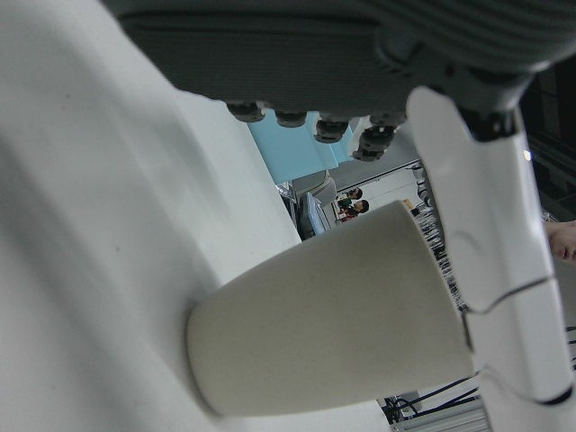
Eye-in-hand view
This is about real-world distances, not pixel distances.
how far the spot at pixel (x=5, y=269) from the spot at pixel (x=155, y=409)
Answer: 70 millimeters.
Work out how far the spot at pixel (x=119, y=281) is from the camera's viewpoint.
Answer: 151 millimeters.
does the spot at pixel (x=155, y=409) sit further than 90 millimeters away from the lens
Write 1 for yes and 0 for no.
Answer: 1
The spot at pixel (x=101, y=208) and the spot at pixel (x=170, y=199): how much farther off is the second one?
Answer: 64 millimeters.
